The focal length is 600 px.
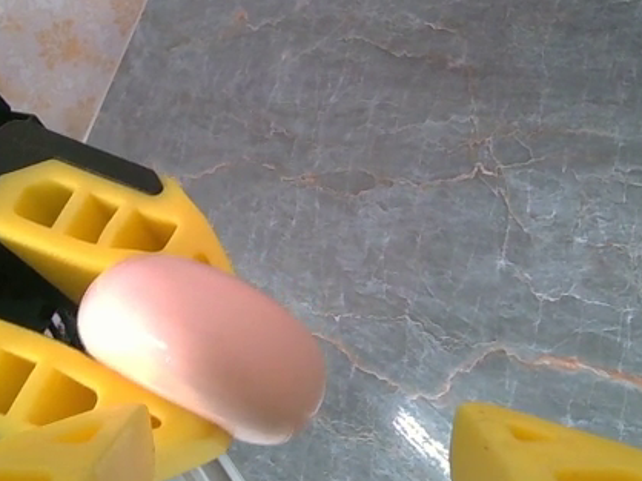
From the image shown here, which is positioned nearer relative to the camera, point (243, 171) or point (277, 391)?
point (277, 391)

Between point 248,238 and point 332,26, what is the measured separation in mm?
163

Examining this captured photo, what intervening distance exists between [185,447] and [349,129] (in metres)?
0.302

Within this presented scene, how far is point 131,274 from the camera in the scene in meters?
0.107

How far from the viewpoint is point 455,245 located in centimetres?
32.6

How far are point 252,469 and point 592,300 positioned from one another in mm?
237

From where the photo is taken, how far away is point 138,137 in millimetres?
568

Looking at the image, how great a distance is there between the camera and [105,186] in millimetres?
129

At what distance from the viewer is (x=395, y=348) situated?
0.340 meters

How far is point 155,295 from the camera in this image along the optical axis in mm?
105

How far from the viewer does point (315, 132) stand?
0.411 m

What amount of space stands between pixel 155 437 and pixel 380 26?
0.336 m

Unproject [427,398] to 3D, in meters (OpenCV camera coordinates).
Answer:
(0.056, 0.082, 0.322)

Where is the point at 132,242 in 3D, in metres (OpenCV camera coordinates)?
(-0.042, 0.000, 0.131)

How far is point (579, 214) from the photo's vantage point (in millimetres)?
286

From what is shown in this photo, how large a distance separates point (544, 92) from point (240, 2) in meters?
0.294

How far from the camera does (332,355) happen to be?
1.207 feet

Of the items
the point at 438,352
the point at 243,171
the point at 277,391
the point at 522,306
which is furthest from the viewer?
the point at 243,171

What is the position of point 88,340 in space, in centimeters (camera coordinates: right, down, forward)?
(-4.3, 1.8, 11.1)

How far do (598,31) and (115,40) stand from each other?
0.568 meters

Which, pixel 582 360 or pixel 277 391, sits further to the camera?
pixel 582 360

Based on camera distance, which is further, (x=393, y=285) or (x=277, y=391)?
(x=393, y=285)

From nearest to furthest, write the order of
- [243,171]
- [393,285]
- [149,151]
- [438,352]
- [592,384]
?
1. [592,384]
2. [438,352]
3. [393,285]
4. [243,171]
5. [149,151]
